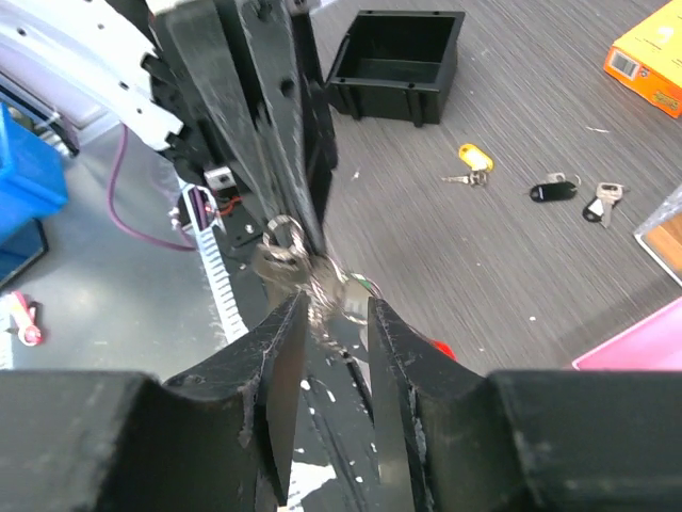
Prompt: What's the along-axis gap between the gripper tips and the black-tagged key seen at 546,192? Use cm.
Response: 27.7 cm

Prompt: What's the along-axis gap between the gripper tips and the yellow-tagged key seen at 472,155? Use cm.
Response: 34.3 cm

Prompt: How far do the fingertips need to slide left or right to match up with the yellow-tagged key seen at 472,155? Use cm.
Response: right by 16.2 cm

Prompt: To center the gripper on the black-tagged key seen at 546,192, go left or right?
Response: right

